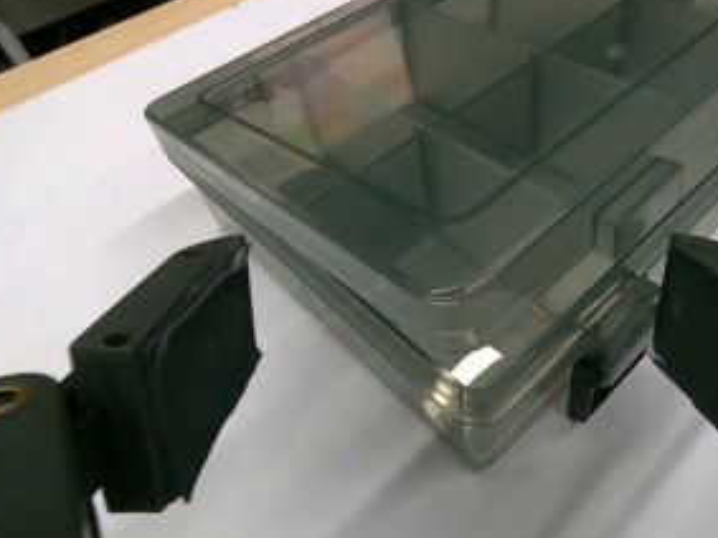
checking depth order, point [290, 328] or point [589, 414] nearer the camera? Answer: point [589, 414]
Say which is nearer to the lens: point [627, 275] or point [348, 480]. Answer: point [627, 275]
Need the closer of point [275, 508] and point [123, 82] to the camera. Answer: point [275, 508]
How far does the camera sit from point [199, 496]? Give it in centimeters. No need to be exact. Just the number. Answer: 14
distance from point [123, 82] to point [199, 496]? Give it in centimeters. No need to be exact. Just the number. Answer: 22
